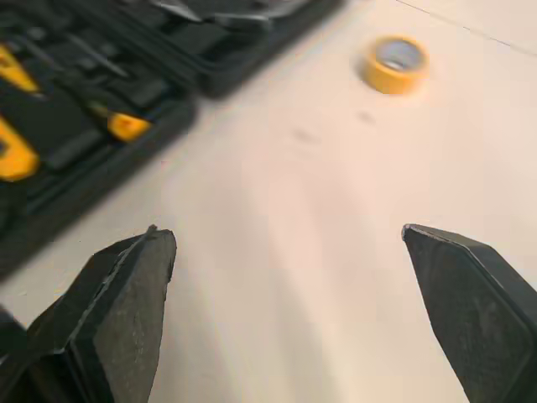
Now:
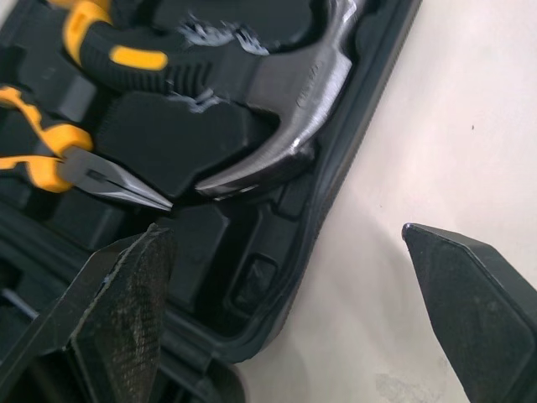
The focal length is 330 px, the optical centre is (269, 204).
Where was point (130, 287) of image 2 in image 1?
on the gripper
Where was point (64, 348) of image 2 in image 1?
on the gripper
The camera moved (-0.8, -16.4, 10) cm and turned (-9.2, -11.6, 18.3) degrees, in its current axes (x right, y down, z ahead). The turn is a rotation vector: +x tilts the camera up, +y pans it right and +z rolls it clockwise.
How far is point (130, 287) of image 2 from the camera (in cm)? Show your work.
In image 1: it moves with the camera, so can't triangulate
Estimated depth: about 6.5 cm
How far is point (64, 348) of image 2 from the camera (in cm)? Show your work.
In image 1: it moves with the camera, so can't triangulate
Estimated depth: about 5.1 cm
